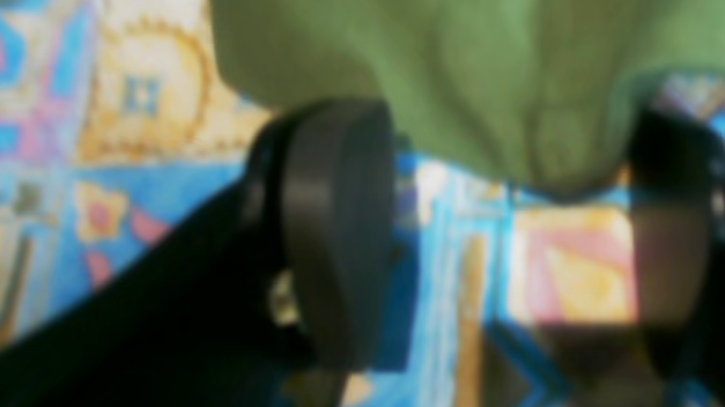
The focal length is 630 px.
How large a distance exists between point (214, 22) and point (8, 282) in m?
0.070

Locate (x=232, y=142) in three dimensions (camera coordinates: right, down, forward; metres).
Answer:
(-0.025, -0.013, 0.139)

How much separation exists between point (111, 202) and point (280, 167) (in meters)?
0.069

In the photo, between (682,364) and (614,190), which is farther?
(614,190)

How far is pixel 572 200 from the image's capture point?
112 mm

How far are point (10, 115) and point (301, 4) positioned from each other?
76 millimetres

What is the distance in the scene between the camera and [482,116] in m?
0.117

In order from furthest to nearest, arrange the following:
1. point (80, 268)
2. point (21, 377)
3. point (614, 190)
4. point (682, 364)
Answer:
point (80, 268)
point (614, 190)
point (682, 364)
point (21, 377)

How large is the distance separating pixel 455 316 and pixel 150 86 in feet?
0.274

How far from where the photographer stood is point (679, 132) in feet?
0.264

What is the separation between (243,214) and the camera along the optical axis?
0.286 feet

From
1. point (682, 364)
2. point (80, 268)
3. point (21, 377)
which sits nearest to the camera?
point (21, 377)

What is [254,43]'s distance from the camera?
0.436 feet

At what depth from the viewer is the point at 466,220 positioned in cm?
11.9

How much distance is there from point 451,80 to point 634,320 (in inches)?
2.21

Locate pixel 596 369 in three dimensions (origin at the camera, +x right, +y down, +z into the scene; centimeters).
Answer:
(4.0, 2.9, 10.5)

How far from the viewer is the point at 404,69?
0.408 ft

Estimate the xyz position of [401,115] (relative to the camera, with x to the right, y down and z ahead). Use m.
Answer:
(0.008, -0.017, 0.124)

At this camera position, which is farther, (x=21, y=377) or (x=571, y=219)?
(x=571, y=219)

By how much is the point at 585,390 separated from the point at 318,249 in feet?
0.179

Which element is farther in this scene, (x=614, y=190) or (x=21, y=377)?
(x=614, y=190)

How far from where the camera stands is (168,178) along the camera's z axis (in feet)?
0.470

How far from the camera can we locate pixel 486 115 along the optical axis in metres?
0.117
